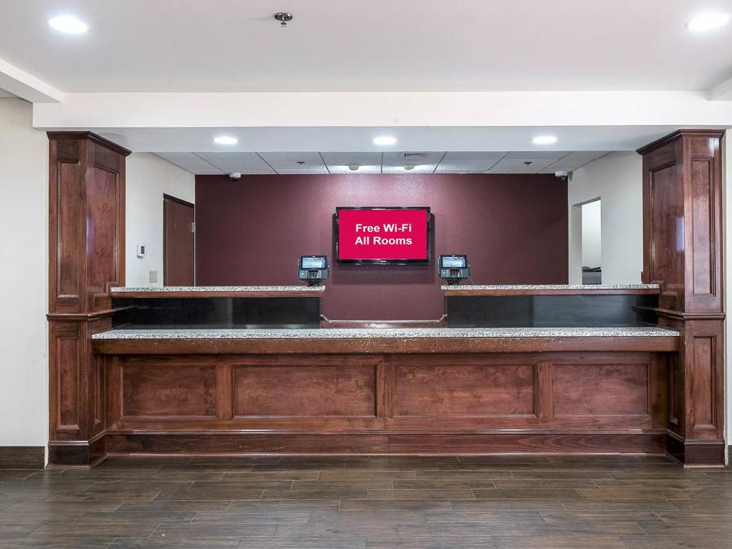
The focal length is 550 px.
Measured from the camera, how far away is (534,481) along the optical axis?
338cm

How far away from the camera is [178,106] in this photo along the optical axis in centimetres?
357

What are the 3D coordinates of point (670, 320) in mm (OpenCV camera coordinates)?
(2128, 324, 3844)

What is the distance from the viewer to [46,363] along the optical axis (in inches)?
145

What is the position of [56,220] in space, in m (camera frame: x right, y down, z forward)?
(-2.05, -0.35, 3.64)

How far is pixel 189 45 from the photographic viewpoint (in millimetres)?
2836

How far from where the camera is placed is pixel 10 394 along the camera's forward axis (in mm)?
3682

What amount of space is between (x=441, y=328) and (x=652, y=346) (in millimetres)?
1453

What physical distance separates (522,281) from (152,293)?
4.41 m

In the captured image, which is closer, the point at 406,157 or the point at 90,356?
the point at 90,356

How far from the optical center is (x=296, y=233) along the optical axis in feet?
22.0

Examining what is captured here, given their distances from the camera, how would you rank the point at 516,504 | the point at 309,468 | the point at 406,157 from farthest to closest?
the point at 406,157 → the point at 309,468 → the point at 516,504

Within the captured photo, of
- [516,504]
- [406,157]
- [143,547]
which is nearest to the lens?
[143,547]

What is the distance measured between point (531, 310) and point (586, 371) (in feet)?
1.86

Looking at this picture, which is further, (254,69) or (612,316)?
(612,316)

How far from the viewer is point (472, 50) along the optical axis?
2.90m

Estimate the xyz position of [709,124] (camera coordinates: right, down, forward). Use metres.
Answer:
(2.24, -0.98, 3.59)

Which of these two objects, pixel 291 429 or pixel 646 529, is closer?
pixel 646 529

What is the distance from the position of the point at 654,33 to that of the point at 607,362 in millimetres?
2184

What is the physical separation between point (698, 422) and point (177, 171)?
539cm

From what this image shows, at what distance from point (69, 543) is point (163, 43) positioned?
2504 millimetres

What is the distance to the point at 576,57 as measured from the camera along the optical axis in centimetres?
299

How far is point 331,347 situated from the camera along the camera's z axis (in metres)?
3.79
